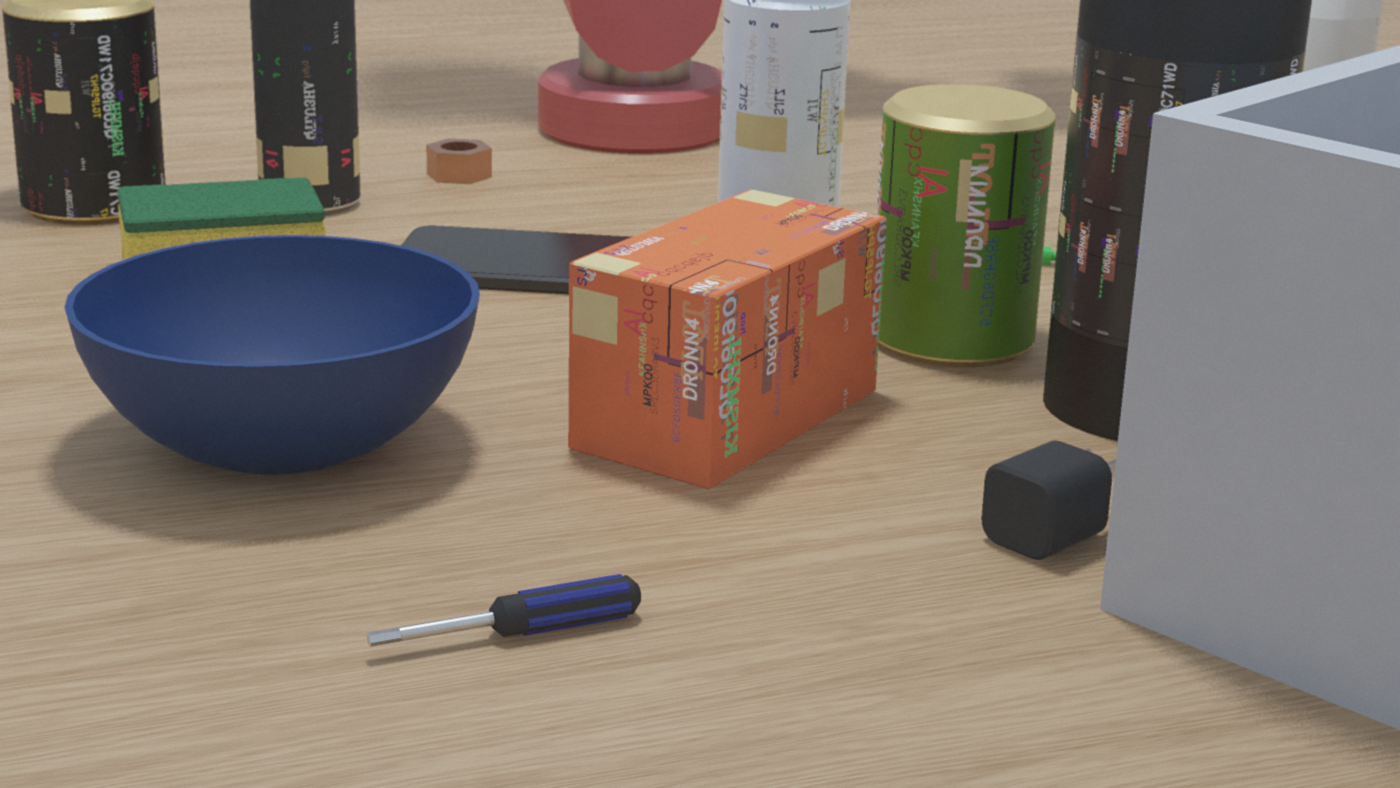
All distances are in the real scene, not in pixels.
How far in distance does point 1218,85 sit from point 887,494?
19.7 centimetres

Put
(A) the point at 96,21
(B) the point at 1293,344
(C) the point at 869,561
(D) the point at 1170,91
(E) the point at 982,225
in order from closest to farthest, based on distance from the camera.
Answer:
(B) the point at 1293,344 → (C) the point at 869,561 → (D) the point at 1170,91 → (E) the point at 982,225 → (A) the point at 96,21

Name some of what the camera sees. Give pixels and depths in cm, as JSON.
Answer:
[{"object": "charger", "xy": [1046, 499], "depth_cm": 74.0}]

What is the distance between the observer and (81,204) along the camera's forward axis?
108.1 cm

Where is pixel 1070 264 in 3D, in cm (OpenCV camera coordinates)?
(14.8, -5.2, 85.5)

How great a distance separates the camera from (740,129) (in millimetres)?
1044

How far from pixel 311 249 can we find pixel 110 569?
20.1 cm

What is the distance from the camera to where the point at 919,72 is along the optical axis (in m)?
1.473

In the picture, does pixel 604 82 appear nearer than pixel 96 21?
No

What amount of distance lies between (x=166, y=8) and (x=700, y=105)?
1.790ft

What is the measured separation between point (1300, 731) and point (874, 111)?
2.541ft

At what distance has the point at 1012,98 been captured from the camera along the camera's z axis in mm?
930

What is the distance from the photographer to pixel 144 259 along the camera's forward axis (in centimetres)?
85.2

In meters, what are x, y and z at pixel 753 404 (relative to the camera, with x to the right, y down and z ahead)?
(0.020, 0.004, 0.814)

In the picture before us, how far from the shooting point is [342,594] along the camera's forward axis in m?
0.712

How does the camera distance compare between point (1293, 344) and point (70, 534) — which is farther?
point (70, 534)

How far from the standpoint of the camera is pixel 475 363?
919 millimetres

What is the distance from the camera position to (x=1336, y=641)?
2.154 ft
